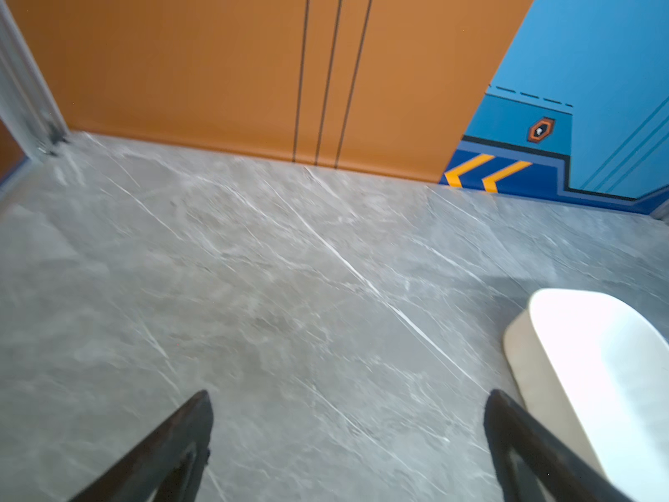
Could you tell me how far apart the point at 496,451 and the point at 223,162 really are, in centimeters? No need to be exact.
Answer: 45 centimeters.
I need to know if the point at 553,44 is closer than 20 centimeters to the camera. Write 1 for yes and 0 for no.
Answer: 0
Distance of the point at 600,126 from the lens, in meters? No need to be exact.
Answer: 0.46 meters.
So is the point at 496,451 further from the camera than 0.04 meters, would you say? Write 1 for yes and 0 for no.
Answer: 1
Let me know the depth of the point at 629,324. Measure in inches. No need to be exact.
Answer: 12 inches.
